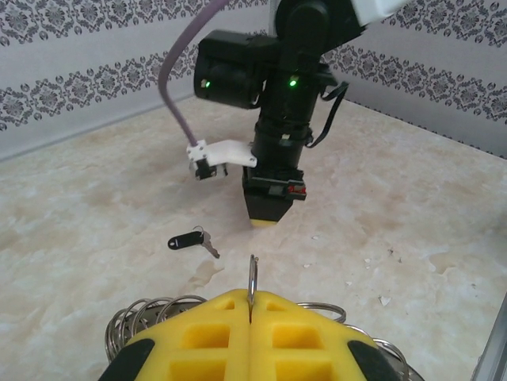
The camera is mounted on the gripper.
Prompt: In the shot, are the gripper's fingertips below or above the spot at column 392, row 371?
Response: In the shot, the gripper's fingertips are above the spot at column 392, row 371.

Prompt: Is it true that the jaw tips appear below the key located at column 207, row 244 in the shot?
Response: Yes.

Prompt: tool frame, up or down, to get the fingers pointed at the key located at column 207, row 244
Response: Shift down.

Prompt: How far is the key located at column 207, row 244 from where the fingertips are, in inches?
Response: Close to 13.1 in.

